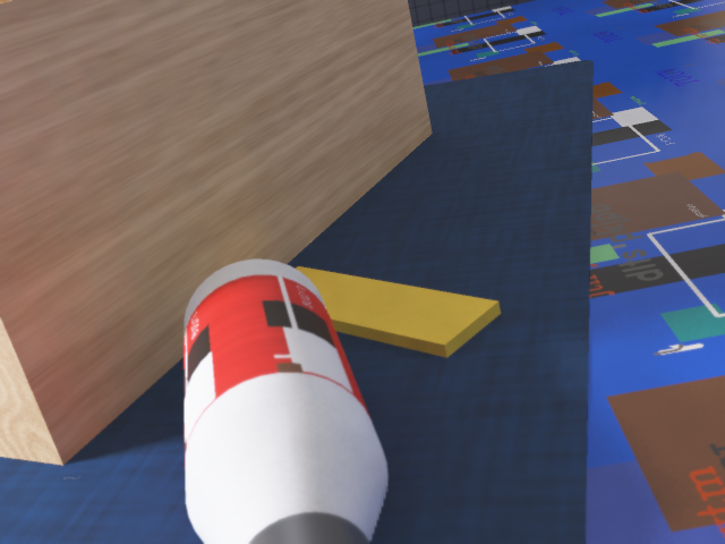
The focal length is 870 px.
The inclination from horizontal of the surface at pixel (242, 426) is 27°.
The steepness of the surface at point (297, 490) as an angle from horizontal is 25°.
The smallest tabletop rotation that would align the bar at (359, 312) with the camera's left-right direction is 42°.
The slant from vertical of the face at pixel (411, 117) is 0°.
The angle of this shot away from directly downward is 67°.
